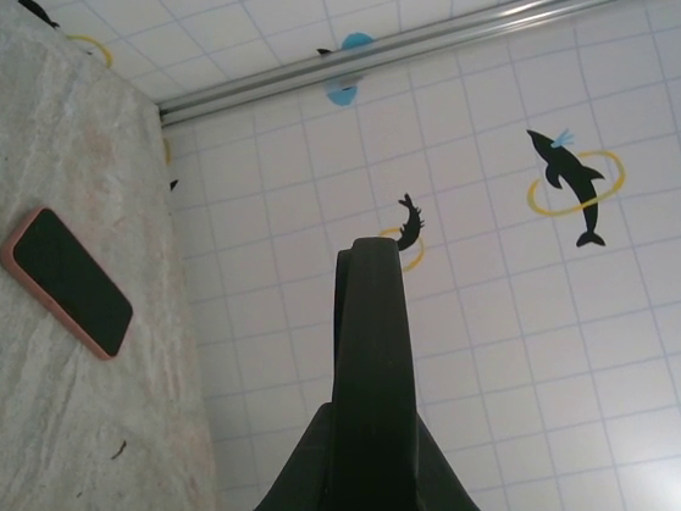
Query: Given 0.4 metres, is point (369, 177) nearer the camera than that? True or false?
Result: false
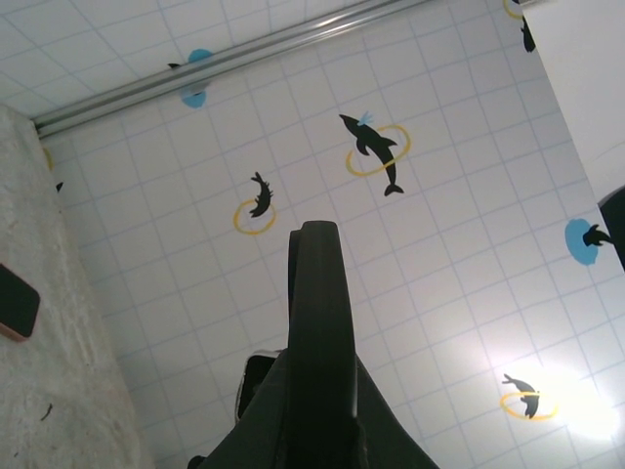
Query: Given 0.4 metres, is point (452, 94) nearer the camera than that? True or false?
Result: false
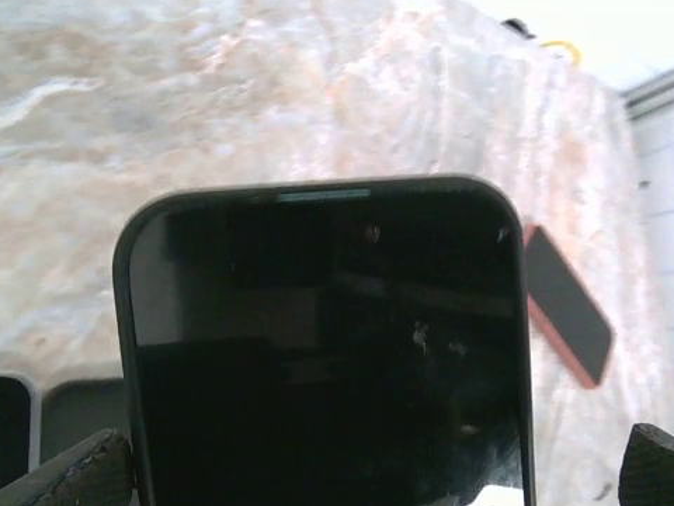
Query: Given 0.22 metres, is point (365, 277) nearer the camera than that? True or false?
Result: true
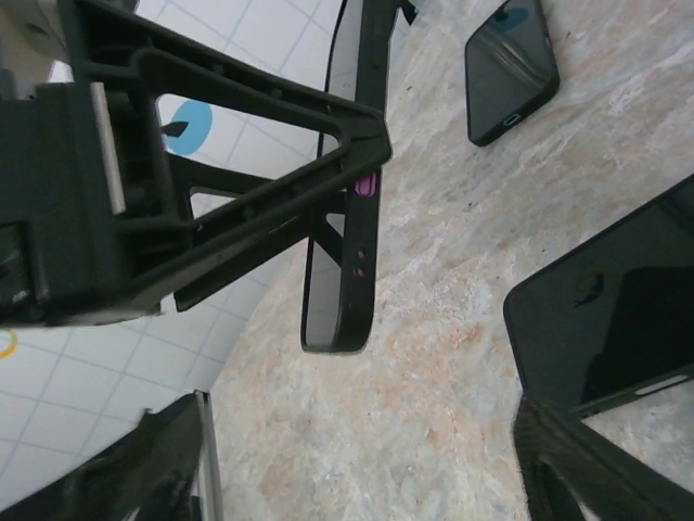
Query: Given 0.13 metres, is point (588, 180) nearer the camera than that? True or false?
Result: false
